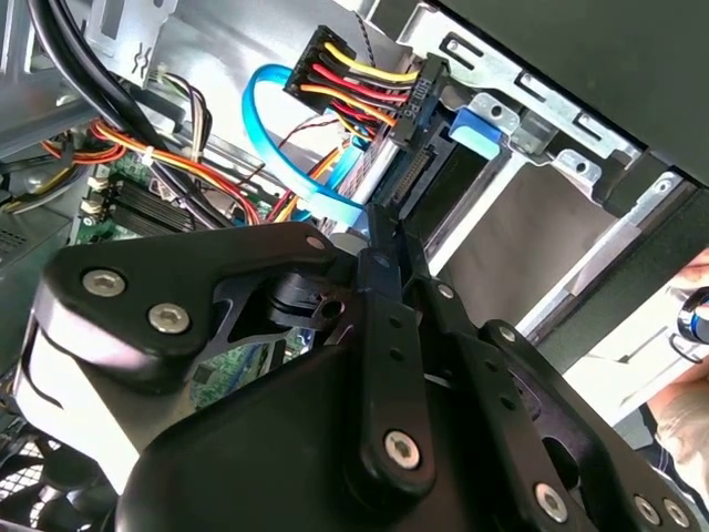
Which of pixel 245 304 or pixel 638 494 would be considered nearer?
pixel 638 494

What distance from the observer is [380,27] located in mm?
119

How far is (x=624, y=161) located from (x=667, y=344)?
12.89 inches

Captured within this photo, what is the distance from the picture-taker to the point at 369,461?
6.1 cm

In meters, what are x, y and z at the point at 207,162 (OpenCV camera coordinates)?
(-0.104, -0.072, 0.311)

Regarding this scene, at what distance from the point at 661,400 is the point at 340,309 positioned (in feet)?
2.032

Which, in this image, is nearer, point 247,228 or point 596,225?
point 247,228

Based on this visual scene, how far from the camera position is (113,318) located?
68 millimetres

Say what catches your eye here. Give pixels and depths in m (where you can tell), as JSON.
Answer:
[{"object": "flat blue cable", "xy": [256, 131]}, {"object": "black connector", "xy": [417, 104], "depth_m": 0.121}]

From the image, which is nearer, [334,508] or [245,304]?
[334,508]

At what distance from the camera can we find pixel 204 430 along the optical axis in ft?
0.203

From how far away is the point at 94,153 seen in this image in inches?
10.64

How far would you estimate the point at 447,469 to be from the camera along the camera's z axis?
0.238 feet

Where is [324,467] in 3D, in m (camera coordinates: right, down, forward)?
(-0.004, 0.030, 0.064)

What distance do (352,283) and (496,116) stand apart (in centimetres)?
7.3

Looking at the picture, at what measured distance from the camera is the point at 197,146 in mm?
241

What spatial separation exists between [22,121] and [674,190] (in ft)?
0.893

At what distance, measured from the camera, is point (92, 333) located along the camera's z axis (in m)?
0.066
